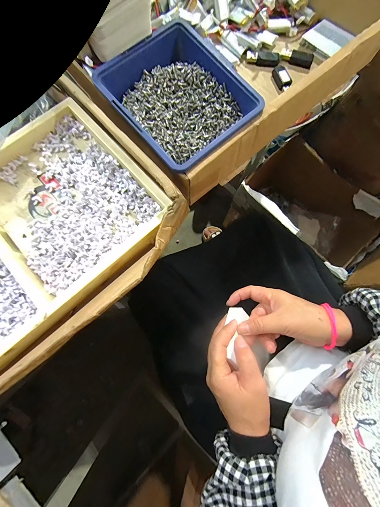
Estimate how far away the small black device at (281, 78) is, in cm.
28.1
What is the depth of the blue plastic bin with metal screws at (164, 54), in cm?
23.5
